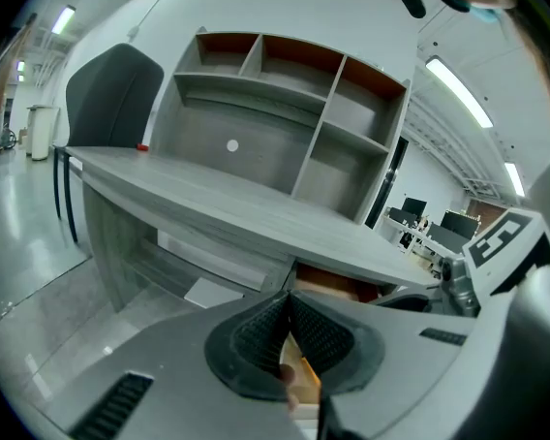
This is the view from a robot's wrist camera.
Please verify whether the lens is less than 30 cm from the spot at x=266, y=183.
No.

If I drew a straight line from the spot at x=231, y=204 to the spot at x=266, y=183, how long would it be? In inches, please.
15.1 in.

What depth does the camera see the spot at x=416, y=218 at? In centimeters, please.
199.5 cm.

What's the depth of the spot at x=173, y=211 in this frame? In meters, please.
0.207 m.

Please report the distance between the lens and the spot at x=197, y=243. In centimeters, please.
22.2 cm.

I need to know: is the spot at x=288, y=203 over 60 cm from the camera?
No.

